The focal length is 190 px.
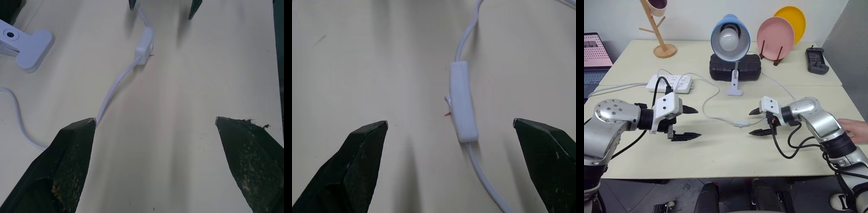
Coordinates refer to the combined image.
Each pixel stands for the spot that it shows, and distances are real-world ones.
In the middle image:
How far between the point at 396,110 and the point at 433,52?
0.071 m

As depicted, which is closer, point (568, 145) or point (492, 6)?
point (568, 145)

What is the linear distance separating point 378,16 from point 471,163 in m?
0.185

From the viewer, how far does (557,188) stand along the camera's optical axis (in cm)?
6.7

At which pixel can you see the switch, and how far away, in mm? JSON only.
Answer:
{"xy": [462, 100], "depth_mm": 148}

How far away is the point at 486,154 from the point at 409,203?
0.067 m

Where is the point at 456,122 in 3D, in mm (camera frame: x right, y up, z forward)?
(17, -13, 143)

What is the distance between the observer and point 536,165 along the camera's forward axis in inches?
3.16

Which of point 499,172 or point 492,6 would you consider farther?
point 492,6

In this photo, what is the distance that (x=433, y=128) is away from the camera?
0.505 ft

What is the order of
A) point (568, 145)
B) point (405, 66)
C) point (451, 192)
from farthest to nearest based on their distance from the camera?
1. point (405, 66)
2. point (451, 192)
3. point (568, 145)

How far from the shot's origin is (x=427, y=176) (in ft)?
0.458

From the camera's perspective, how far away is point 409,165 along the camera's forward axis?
0.468 feet

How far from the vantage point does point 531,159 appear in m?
0.085

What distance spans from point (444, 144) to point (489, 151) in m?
0.035

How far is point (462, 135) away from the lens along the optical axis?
0.139 meters

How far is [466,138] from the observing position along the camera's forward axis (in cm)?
13.8

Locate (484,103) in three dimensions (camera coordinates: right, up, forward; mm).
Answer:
(43, 3, 161)
